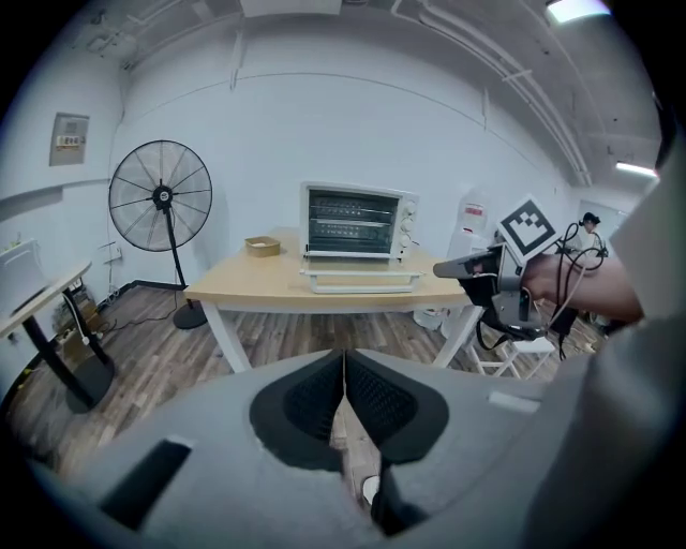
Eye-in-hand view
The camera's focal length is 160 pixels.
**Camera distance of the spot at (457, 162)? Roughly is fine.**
50 inches

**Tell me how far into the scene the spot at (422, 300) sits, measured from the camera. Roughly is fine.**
17 inches

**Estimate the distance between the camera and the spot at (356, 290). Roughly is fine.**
16 inches

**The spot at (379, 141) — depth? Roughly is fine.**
45 inches

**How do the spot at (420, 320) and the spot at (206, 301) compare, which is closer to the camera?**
the spot at (206, 301)

